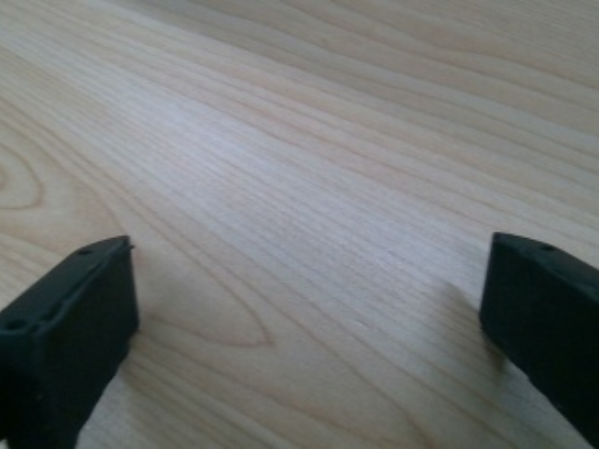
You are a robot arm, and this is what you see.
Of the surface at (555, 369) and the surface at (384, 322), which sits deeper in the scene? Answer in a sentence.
Between the surface at (555, 369) and the surface at (384, 322), the one lying at greater depth is the surface at (384, 322).

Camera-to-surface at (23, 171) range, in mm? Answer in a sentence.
The z-distance from the camera to the surface at (23, 171) is 116 mm.

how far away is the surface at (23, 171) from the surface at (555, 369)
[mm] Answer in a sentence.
From the surface at (555, 369) to the surface at (23, 171) it is 139 mm.

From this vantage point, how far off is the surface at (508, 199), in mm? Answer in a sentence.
The surface at (508, 199) has a depth from the camera of 120 mm.

